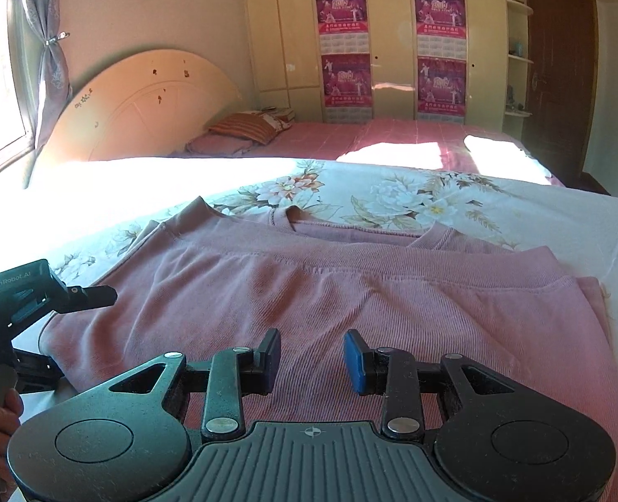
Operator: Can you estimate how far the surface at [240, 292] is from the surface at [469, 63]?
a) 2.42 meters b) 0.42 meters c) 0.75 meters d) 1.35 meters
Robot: a)
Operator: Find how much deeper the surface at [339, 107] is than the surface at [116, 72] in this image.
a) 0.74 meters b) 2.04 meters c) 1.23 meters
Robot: c)
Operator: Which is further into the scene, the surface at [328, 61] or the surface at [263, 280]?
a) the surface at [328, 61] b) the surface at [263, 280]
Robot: a)
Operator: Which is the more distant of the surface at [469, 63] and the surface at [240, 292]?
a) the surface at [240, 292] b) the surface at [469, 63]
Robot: b)
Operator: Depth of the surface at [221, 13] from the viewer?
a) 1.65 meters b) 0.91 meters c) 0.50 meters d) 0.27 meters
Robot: a)
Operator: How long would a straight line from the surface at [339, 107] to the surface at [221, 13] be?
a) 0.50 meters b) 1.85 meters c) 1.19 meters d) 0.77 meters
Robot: c)
